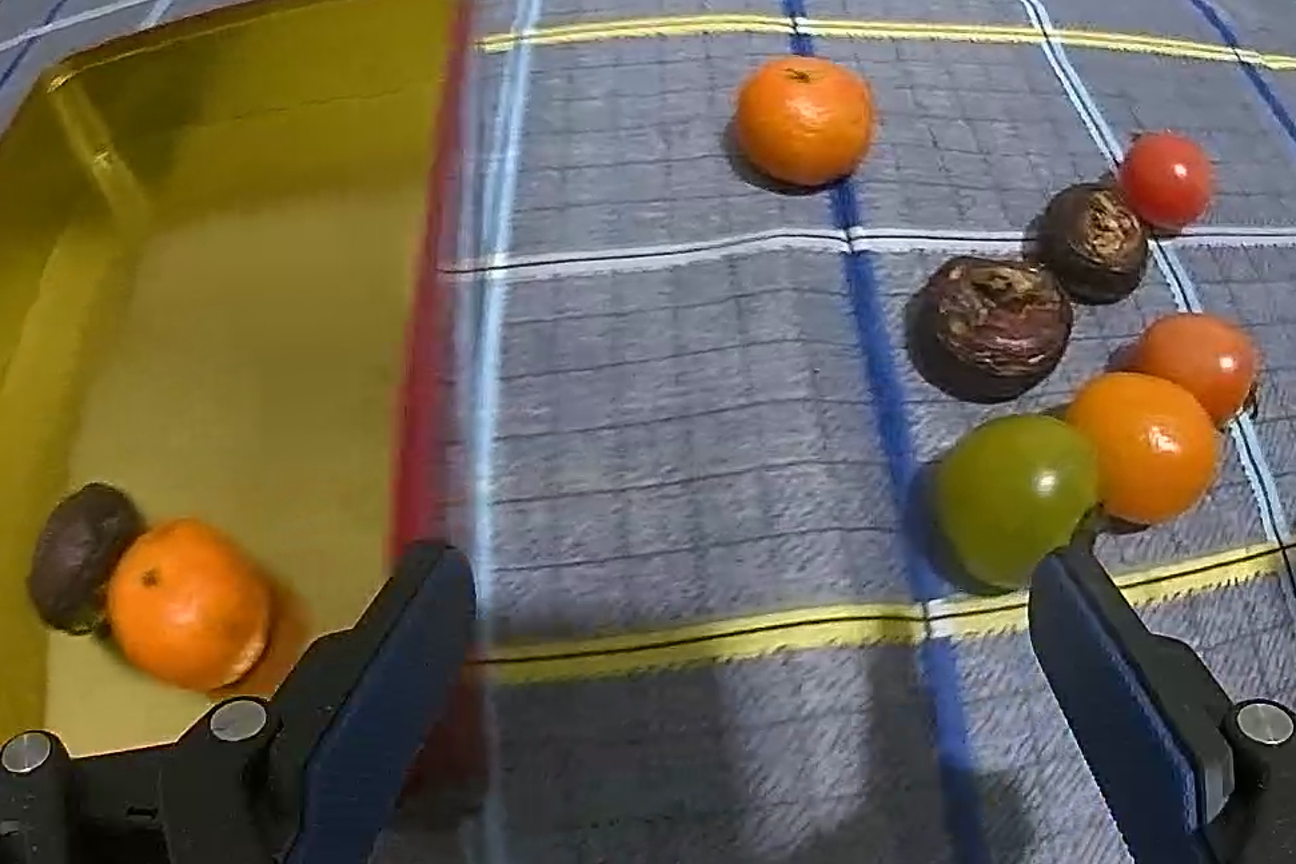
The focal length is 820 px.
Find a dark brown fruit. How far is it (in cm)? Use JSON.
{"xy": [79, 553], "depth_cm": 13.4}
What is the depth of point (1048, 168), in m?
0.260
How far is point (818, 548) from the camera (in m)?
0.179
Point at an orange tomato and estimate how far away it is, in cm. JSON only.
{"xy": [1143, 446], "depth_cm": 16.7}
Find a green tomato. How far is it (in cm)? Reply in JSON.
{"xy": [1013, 500], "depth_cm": 15.6}
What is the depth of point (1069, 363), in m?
0.213
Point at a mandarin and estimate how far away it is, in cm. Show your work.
Pixel: (802, 119)
Opposite edges: (735, 110), (873, 140)
Apparent size = √((873 − 735)² + (140 − 110)²) = 141 px
True size ≈ 4.1 cm
Depth = focal length × true size ÷ apparent size = 820 × 4.1 ÷ 141 = 23.8 cm
